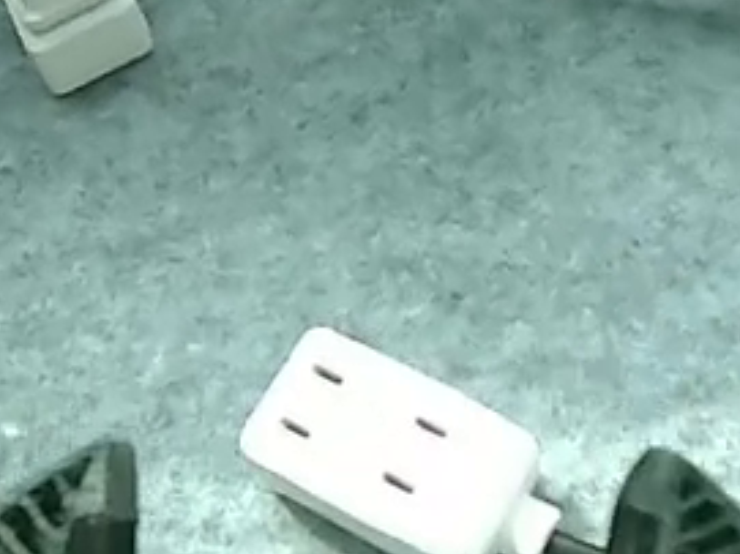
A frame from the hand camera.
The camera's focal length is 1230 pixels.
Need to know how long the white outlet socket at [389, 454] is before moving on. Best guess, 2.2 in.
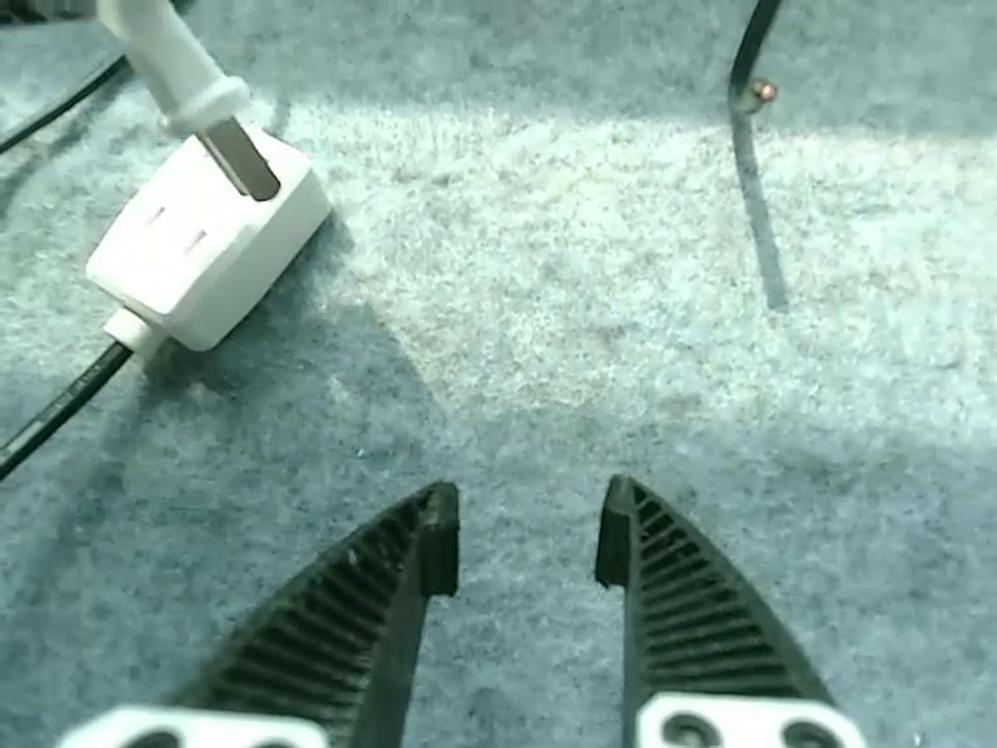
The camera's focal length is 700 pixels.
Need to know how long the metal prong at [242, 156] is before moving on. Best guess, 0.7 in.
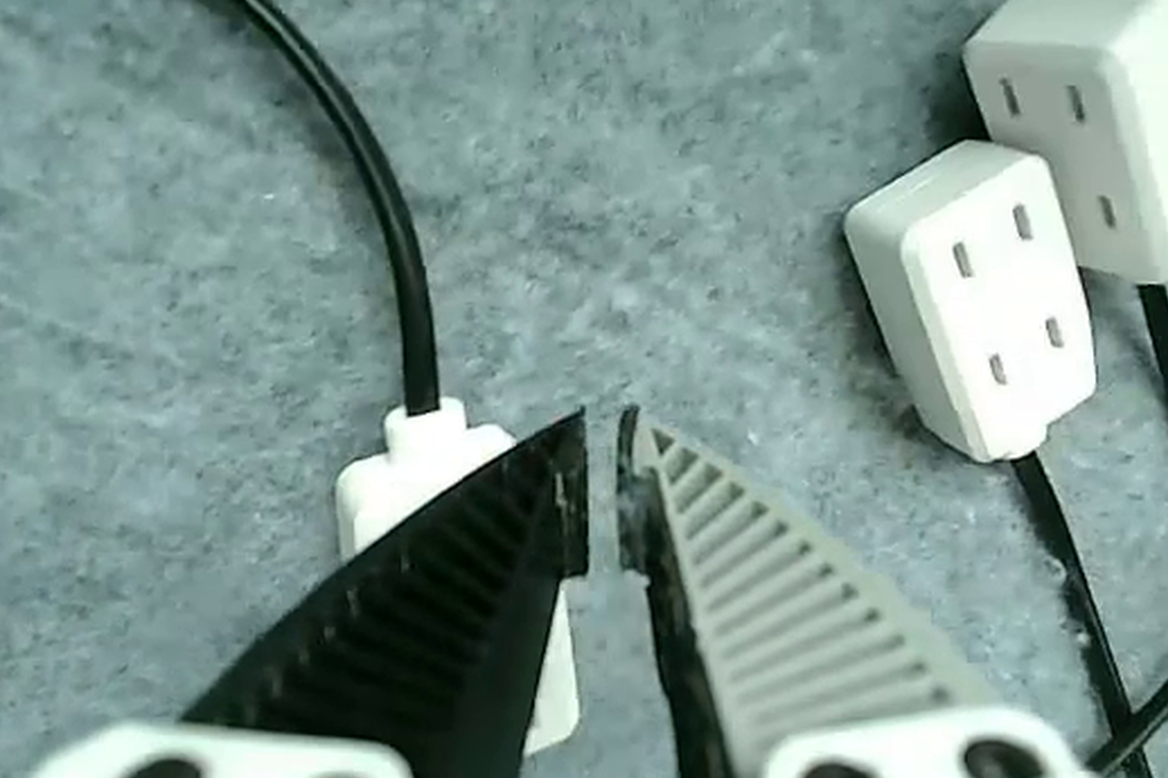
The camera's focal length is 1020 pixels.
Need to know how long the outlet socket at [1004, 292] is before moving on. Best guess, 2.1 in.
